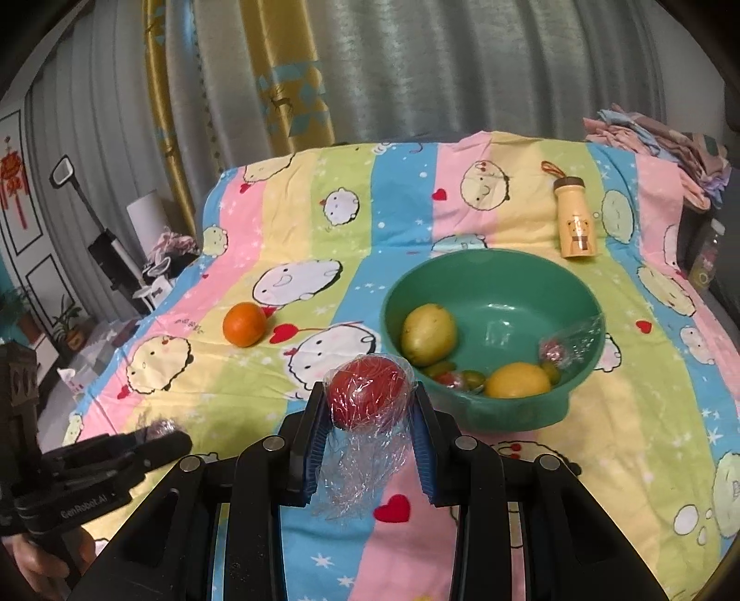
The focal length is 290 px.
### Which lies at the greater depth: pixel column 275, row 170 or pixel column 175, row 430?
Pixel column 275, row 170.

### Which is farther away in this picture, pixel column 189, row 158 or pixel column 439, row 396?
Pixel column 189, row 158.

### i need the depth for pixel column 412, row 209
No need to be exact.
50 centimeters.

### Now determine: pixel column 318, row 75 or pixel column 592, row 330, which is farther from the camera?
Pixel column 318, row 75.

### Tell me how far it is between pixel column 318, row 75 and pixel column 439, row 396. No need to be exact.
105 centimeters.

